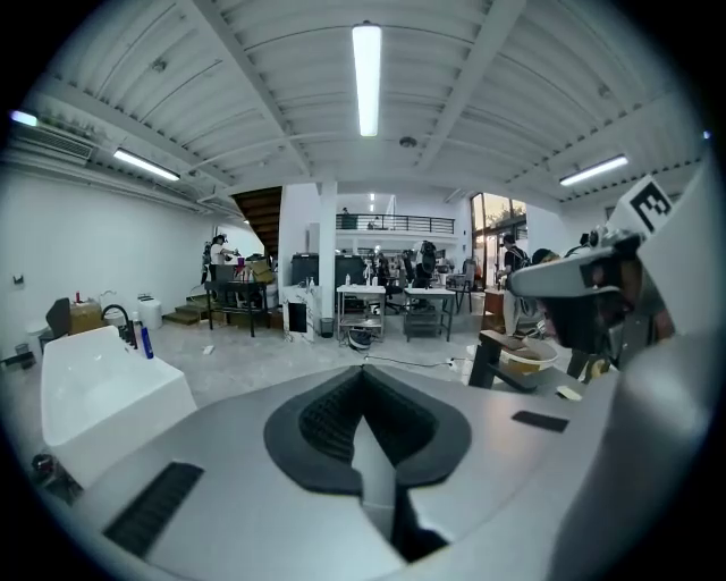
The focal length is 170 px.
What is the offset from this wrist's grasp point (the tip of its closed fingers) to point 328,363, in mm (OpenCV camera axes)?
(-392, 856, 1740)

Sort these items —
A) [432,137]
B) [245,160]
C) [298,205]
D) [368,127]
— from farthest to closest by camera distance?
[298,205], [245,160], [432,137], [368,127]

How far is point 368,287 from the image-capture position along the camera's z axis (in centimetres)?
264.5

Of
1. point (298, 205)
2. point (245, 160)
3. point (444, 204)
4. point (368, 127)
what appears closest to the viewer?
point (368, 127)

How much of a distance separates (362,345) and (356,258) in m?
1.494

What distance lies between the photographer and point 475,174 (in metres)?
2.451

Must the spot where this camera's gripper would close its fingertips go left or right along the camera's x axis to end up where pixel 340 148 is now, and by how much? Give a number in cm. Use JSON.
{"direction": "left", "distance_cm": 31.5}

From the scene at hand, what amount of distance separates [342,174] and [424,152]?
136.7 centimetres

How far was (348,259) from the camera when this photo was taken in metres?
2.929

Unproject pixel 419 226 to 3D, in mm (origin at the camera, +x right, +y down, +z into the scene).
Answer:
(2641, -2708, 7376)

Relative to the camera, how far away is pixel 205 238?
323.9 centimetres

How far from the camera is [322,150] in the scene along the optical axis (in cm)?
215.4

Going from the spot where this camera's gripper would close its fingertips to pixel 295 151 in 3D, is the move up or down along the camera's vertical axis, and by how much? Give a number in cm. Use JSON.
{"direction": "up", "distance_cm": 189.3}

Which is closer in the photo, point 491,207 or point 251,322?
point 251,322

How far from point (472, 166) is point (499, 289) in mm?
2264

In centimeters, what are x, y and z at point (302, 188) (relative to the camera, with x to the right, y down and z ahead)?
(-130.4, -212.5, 335.7)

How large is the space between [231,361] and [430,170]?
13.417ft

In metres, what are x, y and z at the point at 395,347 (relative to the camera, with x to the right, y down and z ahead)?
(0.465, 0.864, 2.244)

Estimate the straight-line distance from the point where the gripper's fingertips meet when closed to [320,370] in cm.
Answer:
187.8

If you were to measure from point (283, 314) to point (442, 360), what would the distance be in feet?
8.286

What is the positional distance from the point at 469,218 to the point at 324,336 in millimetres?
8217

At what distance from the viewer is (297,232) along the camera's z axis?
3369 millimetres

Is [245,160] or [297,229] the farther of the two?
[297,229]

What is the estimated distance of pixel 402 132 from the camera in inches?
68.48

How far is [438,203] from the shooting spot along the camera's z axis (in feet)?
23.480

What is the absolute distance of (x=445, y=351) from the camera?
2098 mm

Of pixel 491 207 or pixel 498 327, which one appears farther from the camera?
pixel 491 207
